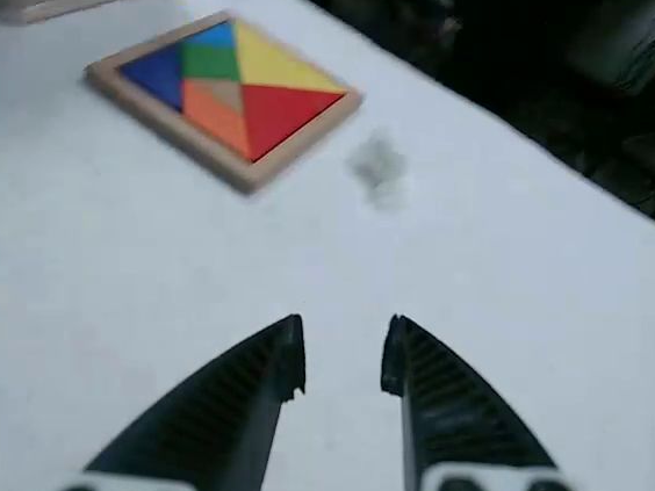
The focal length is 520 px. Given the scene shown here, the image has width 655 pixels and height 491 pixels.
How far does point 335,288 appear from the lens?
284mm

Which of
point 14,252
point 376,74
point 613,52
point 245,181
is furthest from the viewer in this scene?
point 613,52

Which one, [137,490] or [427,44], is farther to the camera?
[427,44]

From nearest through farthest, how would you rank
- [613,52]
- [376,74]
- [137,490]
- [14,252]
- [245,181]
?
[137,490] → [14,252] → [245,181] → [376,74] → [613,52]

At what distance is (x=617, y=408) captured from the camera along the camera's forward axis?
0.288 m

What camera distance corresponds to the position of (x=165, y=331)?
0.785 ft

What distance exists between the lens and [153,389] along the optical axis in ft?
0.730

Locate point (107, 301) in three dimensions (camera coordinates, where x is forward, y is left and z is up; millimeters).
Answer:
(242, 101, -26)

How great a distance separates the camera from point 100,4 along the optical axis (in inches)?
15.23

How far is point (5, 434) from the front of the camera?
19.8 cm

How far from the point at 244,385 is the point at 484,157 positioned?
13.30 inches

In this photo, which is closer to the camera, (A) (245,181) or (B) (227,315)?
(B) (227,315)

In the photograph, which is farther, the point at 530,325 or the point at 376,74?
the point at 376,74

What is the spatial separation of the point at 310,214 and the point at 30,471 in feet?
0.606

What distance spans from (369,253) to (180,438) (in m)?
0.226

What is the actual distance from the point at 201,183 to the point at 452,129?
0.208 m

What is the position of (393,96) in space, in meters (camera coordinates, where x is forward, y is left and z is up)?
(0.414, -0.052, 0.118)

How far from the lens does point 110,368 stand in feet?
0.734

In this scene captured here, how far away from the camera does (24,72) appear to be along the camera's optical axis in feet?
1.054

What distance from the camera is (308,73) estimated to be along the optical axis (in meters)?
0.392

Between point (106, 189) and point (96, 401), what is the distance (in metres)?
0.117

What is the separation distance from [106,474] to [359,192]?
0.271m

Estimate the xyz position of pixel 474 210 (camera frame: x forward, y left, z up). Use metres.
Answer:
(0.355, -0.100, 0.024)
